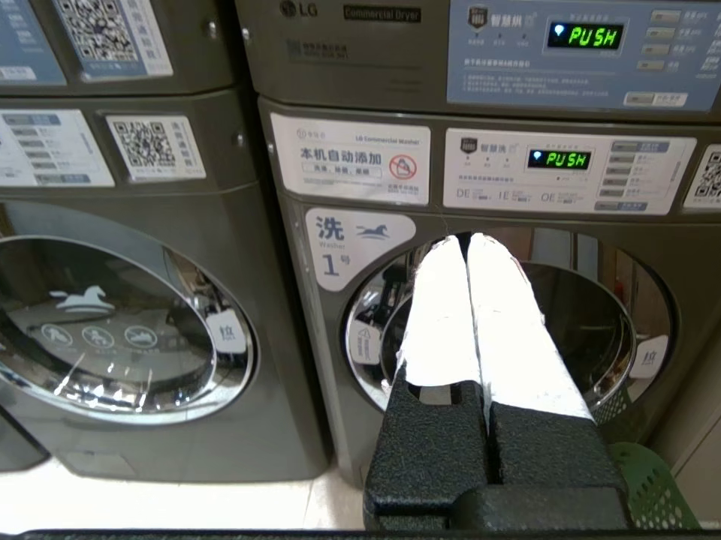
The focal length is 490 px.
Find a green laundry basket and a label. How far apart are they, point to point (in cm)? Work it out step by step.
Green laundry basket: at (658, 503), depth ≈ 94.2 cm
Label: at (348, 160), depth ≈ 59.2 cm
Gap in the image plane ≈ 80.5 cm
Depth gap = 94.2 − 59.2 = 35.0 cm
Distance = √(gap in the image plane² + depth gap²) = √(80.5² + 35.0²) = 87.8 cm
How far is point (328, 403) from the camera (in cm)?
98.6
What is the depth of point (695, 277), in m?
0.700
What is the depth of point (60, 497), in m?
1.206
